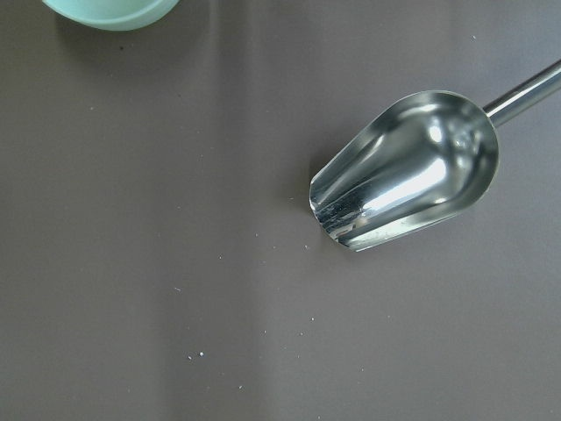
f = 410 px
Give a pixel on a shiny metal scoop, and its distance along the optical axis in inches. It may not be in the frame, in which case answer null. 408,167, 12.4 in
